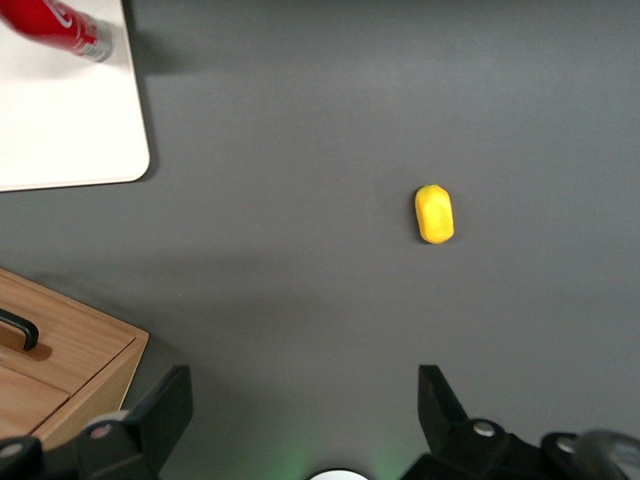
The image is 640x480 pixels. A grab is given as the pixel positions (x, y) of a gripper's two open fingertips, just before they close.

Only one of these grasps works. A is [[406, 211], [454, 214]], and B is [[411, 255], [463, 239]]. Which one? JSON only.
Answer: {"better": "A", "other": "slips"}

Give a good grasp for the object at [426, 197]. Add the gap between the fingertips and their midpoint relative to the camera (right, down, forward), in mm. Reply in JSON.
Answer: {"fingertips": [[408, 217], [453, 209]], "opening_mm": 63, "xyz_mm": [149, -38, 539]}

